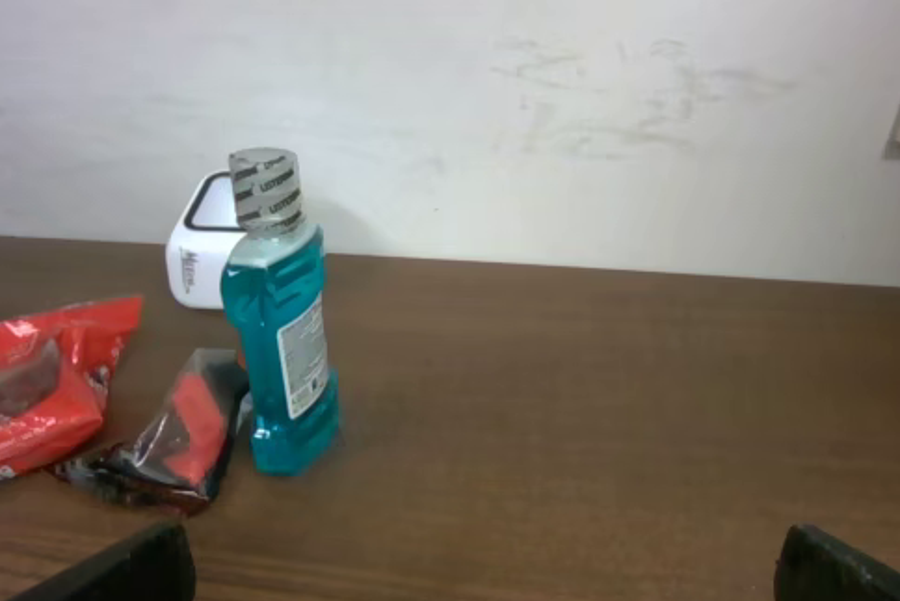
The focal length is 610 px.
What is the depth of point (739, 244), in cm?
60.6
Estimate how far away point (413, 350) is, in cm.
47.4
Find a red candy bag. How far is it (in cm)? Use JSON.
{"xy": [17, 417], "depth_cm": 32.3}
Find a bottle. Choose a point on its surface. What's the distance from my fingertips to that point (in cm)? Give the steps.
Where the fingertips would meet: pixel (480, 554), depth ≈ 9.5 cm
Bottle: pixel (274, 272), depth ≈ 28.6 cm
Ahead = object depth − fingertip depth = 28.6 − 9.5 = 19.1 cm
Right of the fingertips ≈ -9.8 cm
Down from the fingertips ≈ -6.4 cm
Straight-line distance = √(ahead² + right² + down²) = √(19.1² + (-9.8)² + (-6.4)²) = 22.4 cm
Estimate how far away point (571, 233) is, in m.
0.614
